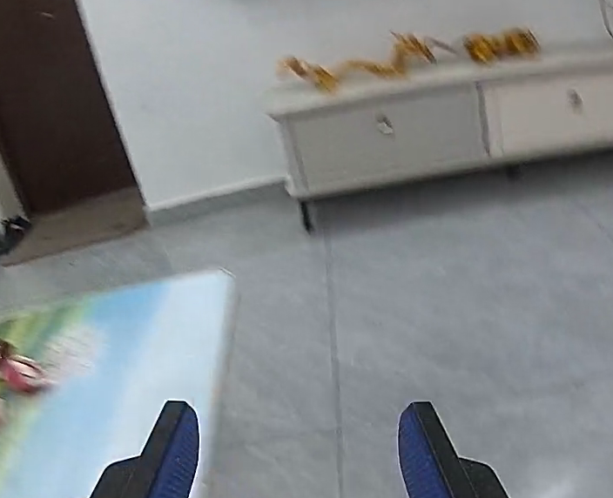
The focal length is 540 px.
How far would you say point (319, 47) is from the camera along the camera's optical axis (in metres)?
1.747

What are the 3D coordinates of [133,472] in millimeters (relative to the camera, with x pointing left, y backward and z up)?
(33, -91, -42)

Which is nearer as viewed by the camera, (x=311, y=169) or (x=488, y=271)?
(x=488, y=271)

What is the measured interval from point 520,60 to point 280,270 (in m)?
1.036

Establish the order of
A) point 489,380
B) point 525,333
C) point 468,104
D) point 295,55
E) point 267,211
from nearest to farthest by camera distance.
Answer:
point 489,380 < point 525,333 < point 468,104 < point 295,55 < point 267,211

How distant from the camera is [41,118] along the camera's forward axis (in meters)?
2.463

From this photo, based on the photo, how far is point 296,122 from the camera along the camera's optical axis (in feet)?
5.203

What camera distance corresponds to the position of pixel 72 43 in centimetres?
229.4

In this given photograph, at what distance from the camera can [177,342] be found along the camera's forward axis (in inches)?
20.60

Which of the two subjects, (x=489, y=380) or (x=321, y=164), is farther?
(x=321, y=164)

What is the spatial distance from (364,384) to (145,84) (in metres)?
1.350

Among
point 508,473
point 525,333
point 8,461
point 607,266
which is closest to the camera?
point 8,461

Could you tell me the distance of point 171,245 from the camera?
1.905m

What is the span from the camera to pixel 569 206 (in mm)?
1547

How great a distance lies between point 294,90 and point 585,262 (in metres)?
1.061

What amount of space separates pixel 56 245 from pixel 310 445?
68.08 inches

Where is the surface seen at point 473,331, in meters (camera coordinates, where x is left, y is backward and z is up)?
(-0.373, -1.147, -0.181)

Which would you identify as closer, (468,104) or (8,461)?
(8,461)

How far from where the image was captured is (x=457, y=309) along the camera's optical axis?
122.9 cm

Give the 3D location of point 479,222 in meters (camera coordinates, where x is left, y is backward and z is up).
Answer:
(-0.524, -1.571, 0.084)

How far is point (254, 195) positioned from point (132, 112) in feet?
1.836

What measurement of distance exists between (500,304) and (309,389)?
49.5 cm

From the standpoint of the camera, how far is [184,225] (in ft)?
6.716
